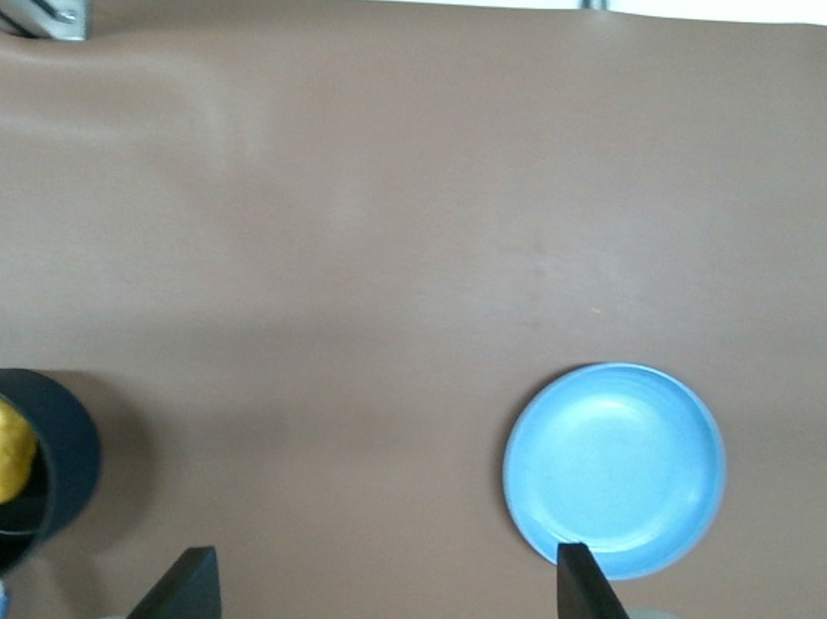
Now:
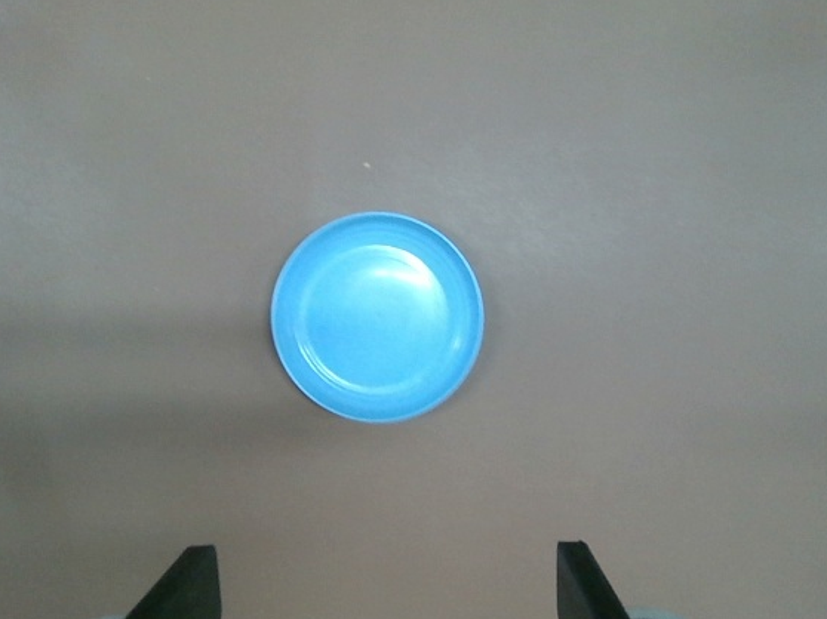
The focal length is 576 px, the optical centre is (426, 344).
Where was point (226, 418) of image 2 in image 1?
[443, 568]
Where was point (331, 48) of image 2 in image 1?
[568, 193]
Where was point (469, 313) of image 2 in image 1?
[704, 464]
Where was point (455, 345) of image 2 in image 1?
[690, 499]
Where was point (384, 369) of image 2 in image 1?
[613, 521]
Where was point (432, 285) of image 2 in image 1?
[664, 433]
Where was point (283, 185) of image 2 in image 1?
[514, 331]
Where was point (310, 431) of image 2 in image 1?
[530, 583]
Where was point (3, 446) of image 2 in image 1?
hidden
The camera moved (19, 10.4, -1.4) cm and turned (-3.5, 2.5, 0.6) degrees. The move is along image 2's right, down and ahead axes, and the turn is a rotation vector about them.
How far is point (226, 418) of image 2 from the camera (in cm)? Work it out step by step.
In image 1: (443, 568)
Lens distortion: small
With the camera's turn undone = (443, 568) rotated by (3.5, -2.5, -0.6) degrees = (420, 528)
Parallax in x = 420 - 226 = 194 px
Pixels from centre = 420 - 426 = -6 px
Depth = (focal length · move right - pixels from centre · move ahead) / parallax = (576 · 19 - (-6) · (-1.4)) / 194 = (10944 - 8.4) / 194 = 10935.6 / 194 = 56.4 cm
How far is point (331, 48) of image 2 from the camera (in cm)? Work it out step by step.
In image 1: (568, 193)
Lens distortion: small
With the camera's turn undone = (568, 193) rotated by (3.5, -2.5, -0.6) degrees = (542, 155)
Parallax in x = 542 - 331 = 211 px
Pixels from centre = 542 - 426 = 116 px
Depth = (focal length · move right - pixels from centre · move ahead) / parallax = (576 · 19 - 116 · (-1.4)) / 211 = (10944 - (-162.4)) / 211 = 11106.4 / 211 = 52.6 cm
